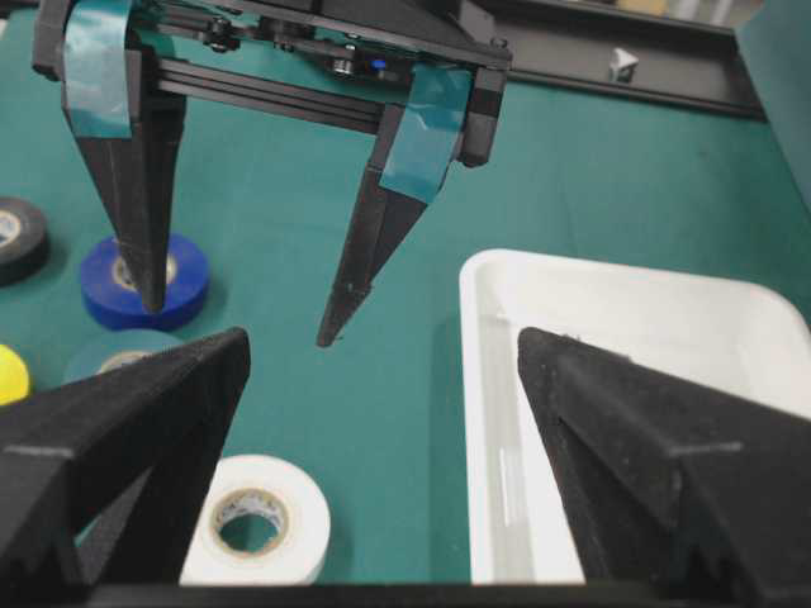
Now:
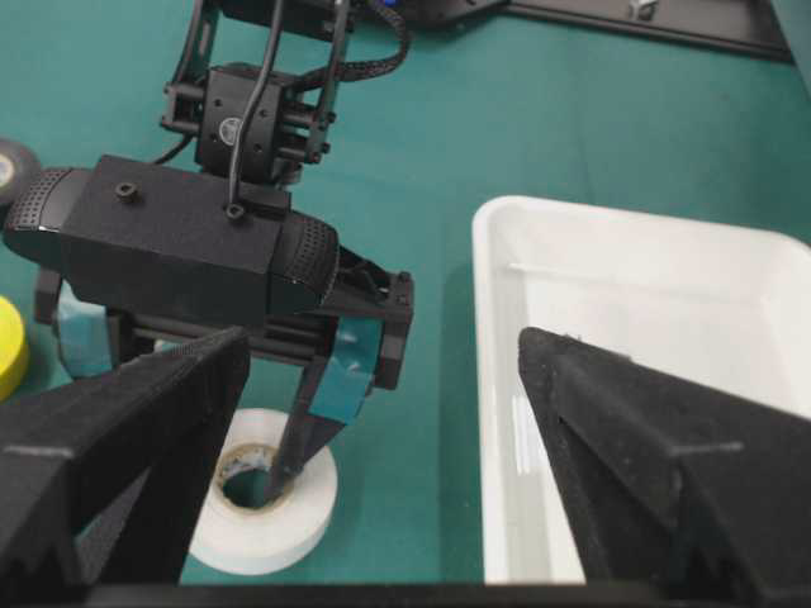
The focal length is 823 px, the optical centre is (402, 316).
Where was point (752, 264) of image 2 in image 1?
[728, 313]
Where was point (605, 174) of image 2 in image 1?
[587, 228]
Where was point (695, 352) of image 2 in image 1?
hidden
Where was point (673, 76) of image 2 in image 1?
[653, 135]
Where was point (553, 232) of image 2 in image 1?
[537, 284]
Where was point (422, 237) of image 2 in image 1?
[412, 289]
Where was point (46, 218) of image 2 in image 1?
moved
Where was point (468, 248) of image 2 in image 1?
[456, 300]
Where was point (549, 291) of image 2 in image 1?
hidden
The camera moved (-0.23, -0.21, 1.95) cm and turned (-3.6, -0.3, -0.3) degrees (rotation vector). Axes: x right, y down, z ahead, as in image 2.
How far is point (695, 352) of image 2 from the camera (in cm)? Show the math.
In image 1: hidden, so can't triangulate
Estimated depth ≈ 48.5 cm
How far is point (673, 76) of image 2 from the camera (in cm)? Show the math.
In image 1: (653, 135)
Lens distortion: small
Corrected for the turn = (653, 135) rotated by (3.6, 0.3, 0.3) degrees = (663, 81)
Disparity in x = 663 - 673 = -10 px
Pixels from centre = 663 - 402 = 261 px
Depth = (focal length × move right - pixels from centre × move ahead) / disparity = (823 × (-0.23) - 261 × 1.95) / (-10) = (-189.29 - 508.95) / (-10) = -698.24 / (-10) = 69.8 cm
